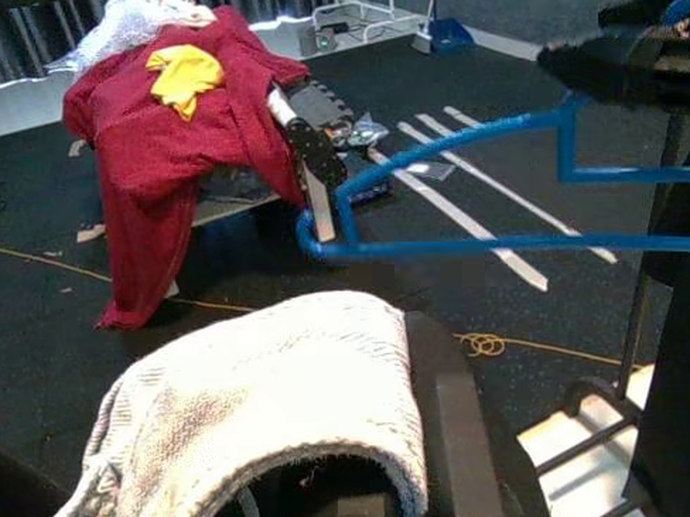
Question: What's the camera depth reading for the surface at (x=174, y=81)? Roughly is fine. Spell it out.
Answer: Four feet

Question: Say which is nearer to the lens: the surface at (x=635, y=304) or the surface at (x=260, y=79).
Answer: The surface at (x=635, y=304)

Question: How far is the surface at (x=77, y=120) from me, looking through this camera? Roughly is fine. Spell it out.
Answer: Five feet

Question: What's the camera's distance to the surface at (x=161, y=68)? Roughly is fine. Spell it out.
Answer: Four feet

Question: Along the viewing direction, how far away is the surface at (x=634, y=380)? Roughly is fine. Spell it out.
Answer: Four feet

